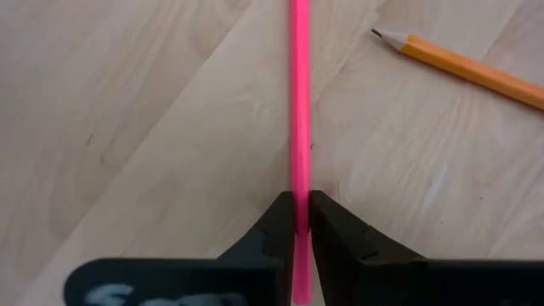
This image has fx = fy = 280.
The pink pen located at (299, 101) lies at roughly 10.2 cm from the camera.
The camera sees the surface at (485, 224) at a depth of 10.6 cm.
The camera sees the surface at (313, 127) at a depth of 10.4 cm.
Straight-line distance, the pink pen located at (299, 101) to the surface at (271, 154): 2.2 cm.
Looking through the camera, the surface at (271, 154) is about 10.4 cm away.
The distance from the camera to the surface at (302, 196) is 10.2 cm.
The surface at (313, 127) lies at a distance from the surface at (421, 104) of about 4.4 cm.
